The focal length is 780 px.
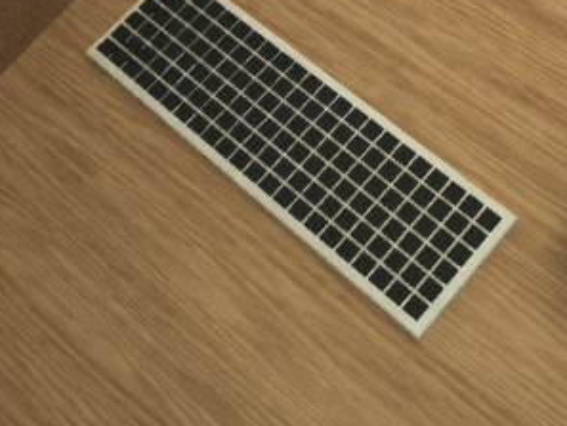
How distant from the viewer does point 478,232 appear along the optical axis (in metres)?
0.637

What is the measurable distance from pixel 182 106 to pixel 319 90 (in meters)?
0.131

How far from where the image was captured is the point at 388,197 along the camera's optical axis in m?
0.668

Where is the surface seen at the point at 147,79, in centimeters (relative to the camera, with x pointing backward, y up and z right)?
(-76.8, 12.8, -12.7)

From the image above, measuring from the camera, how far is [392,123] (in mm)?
692

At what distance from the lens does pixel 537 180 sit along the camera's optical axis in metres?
0.653

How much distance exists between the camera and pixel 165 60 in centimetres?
77.0

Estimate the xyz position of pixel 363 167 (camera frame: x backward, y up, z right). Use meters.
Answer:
(-0.682, 0.040, 0.070)

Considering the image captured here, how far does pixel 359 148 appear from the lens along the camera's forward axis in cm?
68.8

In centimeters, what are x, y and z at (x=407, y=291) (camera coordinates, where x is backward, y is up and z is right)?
(-63.9, -6.4, 10.1)

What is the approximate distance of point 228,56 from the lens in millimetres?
756

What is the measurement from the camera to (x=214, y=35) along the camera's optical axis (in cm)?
76.4

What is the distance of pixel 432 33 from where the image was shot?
0.722m
